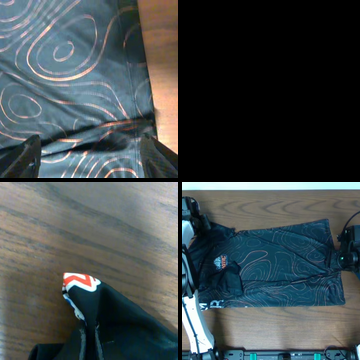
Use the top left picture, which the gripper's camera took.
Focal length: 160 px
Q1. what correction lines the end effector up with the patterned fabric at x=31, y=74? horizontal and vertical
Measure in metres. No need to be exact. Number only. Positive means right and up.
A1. [-0.07, 0.01]

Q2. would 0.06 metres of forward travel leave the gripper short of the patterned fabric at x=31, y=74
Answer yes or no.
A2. yes

